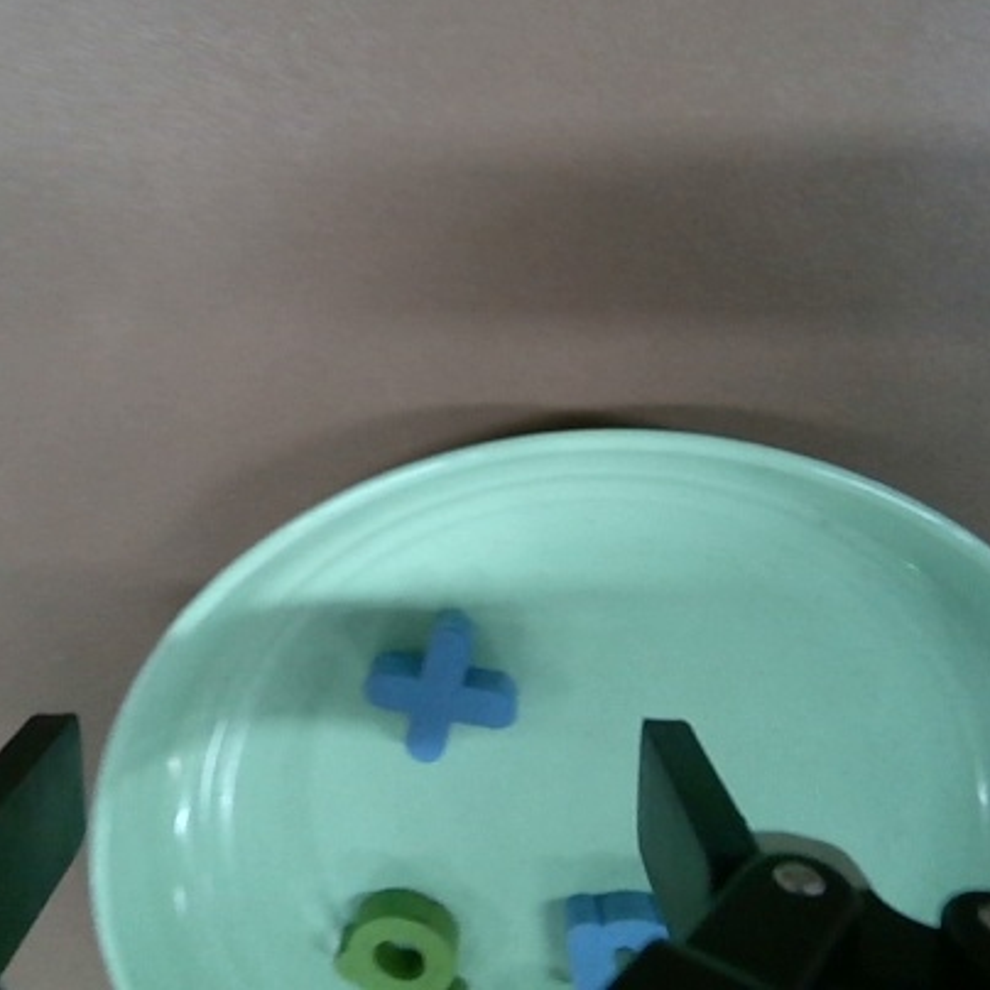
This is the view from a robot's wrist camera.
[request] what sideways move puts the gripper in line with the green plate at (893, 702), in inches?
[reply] 4.1 inches to the right
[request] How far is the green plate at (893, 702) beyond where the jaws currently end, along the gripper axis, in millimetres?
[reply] roughly 22 millimetres
